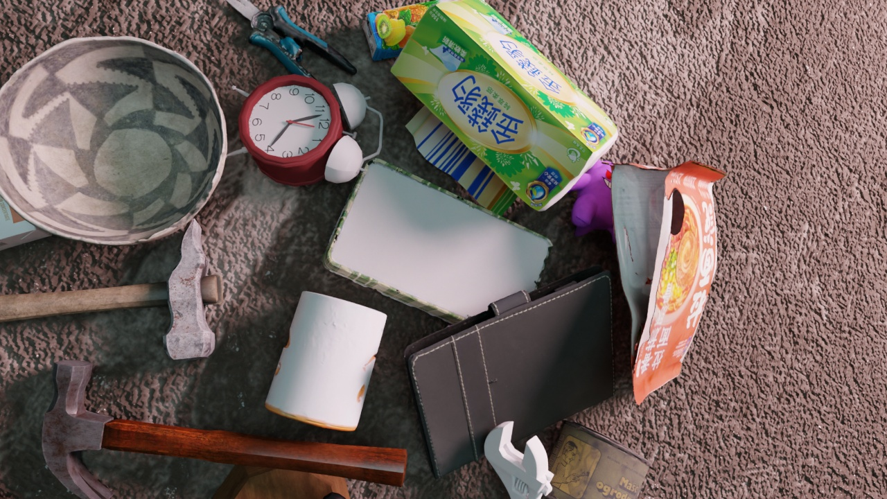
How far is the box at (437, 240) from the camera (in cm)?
61.8
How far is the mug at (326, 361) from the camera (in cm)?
56.5
